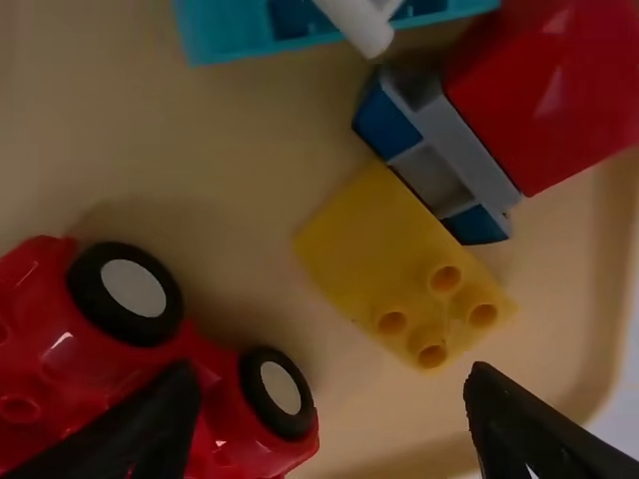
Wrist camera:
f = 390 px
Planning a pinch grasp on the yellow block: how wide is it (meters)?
Side to side, the width of the yellow block is about 0.031 m.
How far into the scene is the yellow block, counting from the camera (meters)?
The distance between the lens and the yellow block is 0.093 m.
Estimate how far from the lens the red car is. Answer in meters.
Seen from the camera, the red car lies at a depth of 0.076 m.
